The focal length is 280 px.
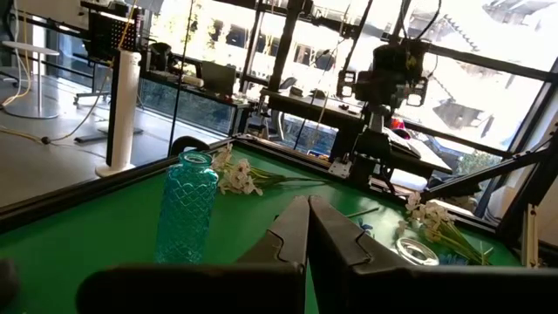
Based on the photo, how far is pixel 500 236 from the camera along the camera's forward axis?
26.59 inches

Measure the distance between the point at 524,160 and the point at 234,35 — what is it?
3.29 meters

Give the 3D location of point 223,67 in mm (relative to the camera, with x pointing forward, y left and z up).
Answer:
(2465, 508, 806)

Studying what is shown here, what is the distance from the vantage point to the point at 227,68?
2.46 meters

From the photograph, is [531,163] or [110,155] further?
[110,155]

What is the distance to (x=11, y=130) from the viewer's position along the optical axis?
2.50 meters

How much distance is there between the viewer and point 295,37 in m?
1.13

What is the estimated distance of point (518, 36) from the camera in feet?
9.24

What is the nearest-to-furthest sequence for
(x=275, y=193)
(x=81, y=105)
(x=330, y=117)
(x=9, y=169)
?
(x=275, y=193)
(x=330, y=117)
(x=9, y=169)
(x=81, y=105)

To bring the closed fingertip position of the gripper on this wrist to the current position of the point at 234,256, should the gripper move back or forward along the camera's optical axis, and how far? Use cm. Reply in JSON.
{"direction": "forward", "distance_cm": 26.2}

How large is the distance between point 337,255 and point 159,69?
9.134ft

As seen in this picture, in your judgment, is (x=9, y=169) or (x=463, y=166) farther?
(x=463, y=166)

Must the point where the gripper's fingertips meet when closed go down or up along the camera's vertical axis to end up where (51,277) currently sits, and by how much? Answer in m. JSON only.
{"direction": "down", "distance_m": 0.095}

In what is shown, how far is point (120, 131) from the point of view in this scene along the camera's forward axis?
2169 mm

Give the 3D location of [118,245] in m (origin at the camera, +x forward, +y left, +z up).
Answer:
(0.333, 0.194, -0.102)

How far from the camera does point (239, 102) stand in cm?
219.7

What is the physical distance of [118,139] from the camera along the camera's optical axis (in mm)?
2189

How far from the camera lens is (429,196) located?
0.68m

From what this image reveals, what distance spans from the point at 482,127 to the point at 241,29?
2.97 m

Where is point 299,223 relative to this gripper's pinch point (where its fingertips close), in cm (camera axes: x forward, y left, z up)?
(-3.0, 0.5, 0.1)

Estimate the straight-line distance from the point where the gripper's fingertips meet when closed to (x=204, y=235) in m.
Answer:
0.25

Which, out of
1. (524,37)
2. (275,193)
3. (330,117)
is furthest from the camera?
(524,37)

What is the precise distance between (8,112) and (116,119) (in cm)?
166.6

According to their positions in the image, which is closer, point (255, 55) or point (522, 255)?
point (522, 255)

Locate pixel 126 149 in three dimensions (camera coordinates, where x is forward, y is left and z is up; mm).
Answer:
(2267, 1251, 83)

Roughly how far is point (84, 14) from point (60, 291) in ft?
9.30

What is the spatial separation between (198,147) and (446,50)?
11.159 feet
